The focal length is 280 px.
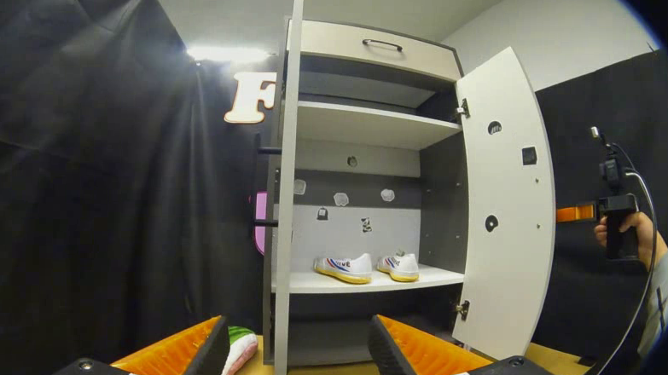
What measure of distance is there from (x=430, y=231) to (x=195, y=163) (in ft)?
3.042

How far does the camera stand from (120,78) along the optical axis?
516 mm

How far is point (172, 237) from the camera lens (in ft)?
2.889

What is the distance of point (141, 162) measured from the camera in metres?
0.700

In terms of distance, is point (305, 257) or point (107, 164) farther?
point (305, 257)

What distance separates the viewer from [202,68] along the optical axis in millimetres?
1058

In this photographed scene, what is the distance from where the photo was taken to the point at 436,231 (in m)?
0.761

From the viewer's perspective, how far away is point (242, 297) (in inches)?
38.40

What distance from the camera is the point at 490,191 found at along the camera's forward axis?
21.89 inches

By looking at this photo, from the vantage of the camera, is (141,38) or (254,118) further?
(254,118)

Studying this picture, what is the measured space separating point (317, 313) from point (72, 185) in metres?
0.747

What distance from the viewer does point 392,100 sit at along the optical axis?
0.863m

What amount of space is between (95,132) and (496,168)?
3.076 feet

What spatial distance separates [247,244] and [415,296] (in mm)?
658

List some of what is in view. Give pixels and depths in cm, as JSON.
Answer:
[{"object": "cabinet", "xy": [380, 124], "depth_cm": 69.9}]

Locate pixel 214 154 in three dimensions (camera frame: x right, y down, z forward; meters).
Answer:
(-0.484, -0.158, 1.030)

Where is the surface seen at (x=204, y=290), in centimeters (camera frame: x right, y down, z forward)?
(-51.8, 47.7, 94.4)

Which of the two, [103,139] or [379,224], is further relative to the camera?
[379,224]
